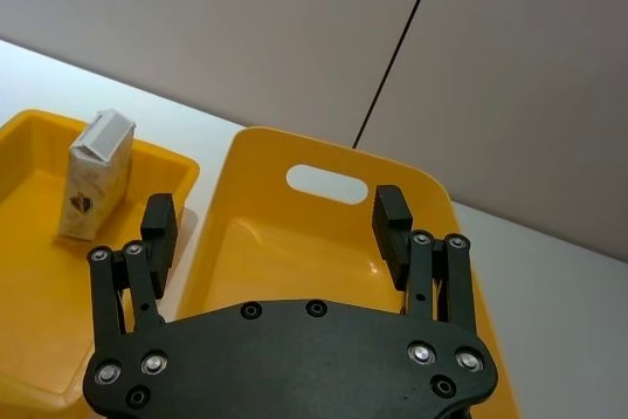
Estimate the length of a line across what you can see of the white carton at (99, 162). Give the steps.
Actual span ≈ 11.6 cm
Edges: (89, 238), (106, 110)
Span in the image = √((106 - 89)² + (238 - 110)²) = 129 px
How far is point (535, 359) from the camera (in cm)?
43.8
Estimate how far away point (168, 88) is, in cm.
64.9
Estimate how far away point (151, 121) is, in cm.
60.1
